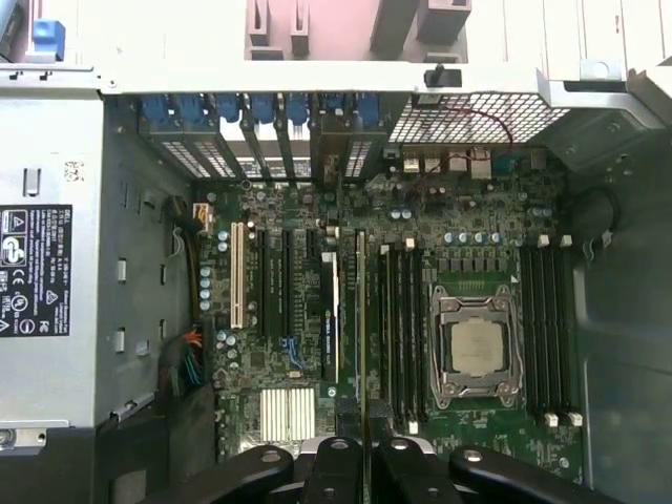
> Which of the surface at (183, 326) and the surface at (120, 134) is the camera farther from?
The surface at (183, 326)
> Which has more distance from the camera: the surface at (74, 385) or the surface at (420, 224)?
The surface at (420, 224)
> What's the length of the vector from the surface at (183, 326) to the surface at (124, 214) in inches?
Roughly 4.7in
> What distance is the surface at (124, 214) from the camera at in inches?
Roughly 9.1in
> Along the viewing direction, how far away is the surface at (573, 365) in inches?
Roughly 13.9in
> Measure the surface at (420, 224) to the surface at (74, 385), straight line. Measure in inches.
Roughly 10.7in
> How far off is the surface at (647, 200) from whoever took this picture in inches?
Roughly 10.9in
